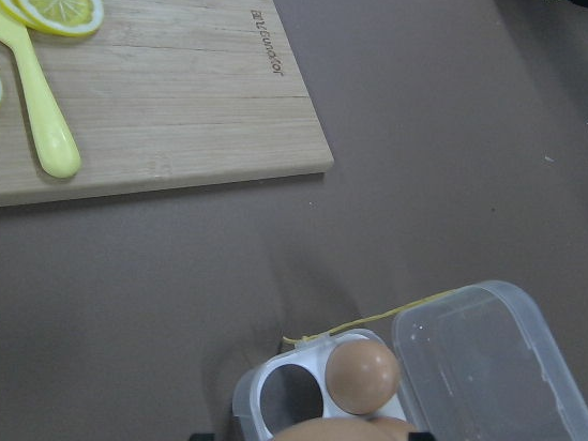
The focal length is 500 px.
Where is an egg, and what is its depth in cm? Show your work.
Location: (362, 368)
Edges: (362, 339), (362, 413)
Span in the image = 413 - 339 = 74 px
Physical span ≈ 4.1 cm
Distance from the camera = focal length × physical span / span in the image = 500 × 4.1 / 74 = 27.7 cm
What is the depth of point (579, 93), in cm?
69.2
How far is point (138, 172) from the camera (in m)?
0.32
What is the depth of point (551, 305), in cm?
46.3
